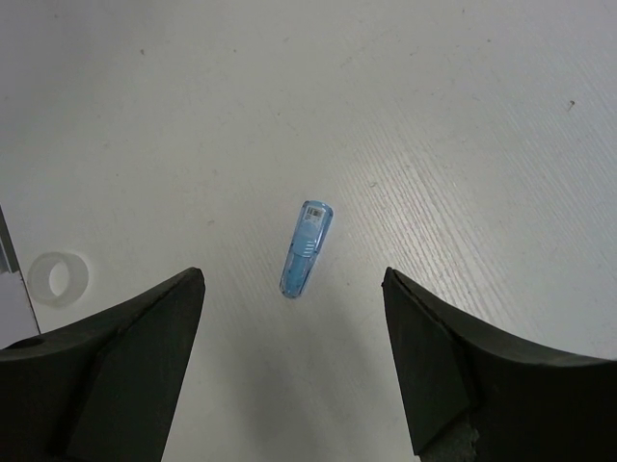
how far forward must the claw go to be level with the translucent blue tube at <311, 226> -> Something like 129 mm.
